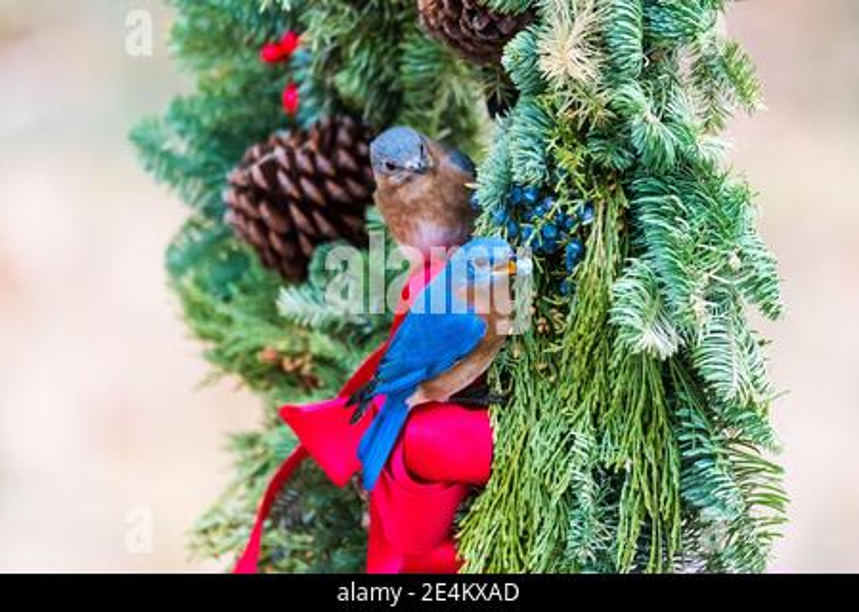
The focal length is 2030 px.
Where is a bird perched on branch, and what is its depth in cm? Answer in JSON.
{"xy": [440, 343], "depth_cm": 106.0}
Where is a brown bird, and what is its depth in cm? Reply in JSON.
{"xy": [423, 192], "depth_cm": 109.5}
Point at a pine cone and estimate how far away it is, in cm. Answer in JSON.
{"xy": [303, 194], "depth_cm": 129.1}
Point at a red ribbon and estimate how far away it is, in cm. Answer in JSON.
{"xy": [408, 473], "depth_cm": 109.2}
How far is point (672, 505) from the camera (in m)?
1.06
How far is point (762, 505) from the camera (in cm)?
106.4
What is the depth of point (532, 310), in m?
1.07
